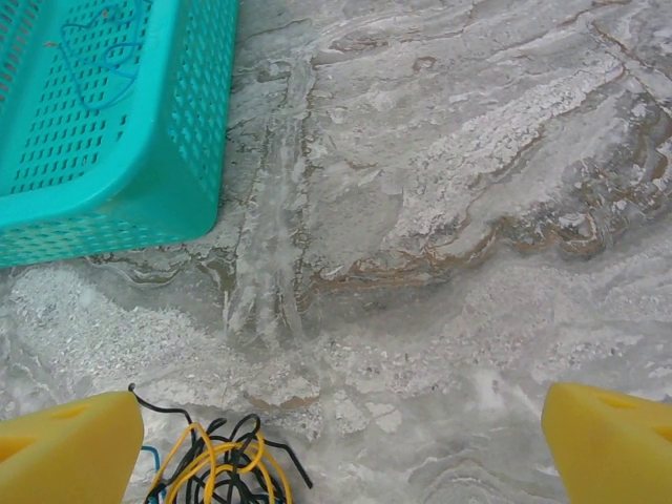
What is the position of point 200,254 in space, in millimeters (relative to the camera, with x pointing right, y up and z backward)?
(-82, -1, -244)

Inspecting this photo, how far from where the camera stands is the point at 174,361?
0.222m

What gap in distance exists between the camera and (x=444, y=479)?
17.0cm

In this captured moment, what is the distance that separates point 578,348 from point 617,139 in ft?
0.360

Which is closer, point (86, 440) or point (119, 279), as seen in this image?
point (86, 440)

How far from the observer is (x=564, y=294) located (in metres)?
0.185

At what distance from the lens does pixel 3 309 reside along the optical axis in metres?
0.268

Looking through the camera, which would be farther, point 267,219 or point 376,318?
point 267,219

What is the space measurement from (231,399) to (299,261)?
0.079 meters

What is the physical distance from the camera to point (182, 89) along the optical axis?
0.193 metres

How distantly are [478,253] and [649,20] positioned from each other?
16.7 cm

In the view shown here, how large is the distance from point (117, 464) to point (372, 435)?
0.401ft

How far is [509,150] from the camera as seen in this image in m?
0.218

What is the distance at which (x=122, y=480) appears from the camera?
87 millimetres

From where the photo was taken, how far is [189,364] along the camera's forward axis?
0.219 metres

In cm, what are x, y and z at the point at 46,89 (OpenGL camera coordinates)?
(-24.8, 13.9, -34.6)

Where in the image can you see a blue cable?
(100, 42)

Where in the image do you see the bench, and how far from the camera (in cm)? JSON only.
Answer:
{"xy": [473, 210], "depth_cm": 21.1}

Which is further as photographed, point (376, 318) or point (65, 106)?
point (65, 106)
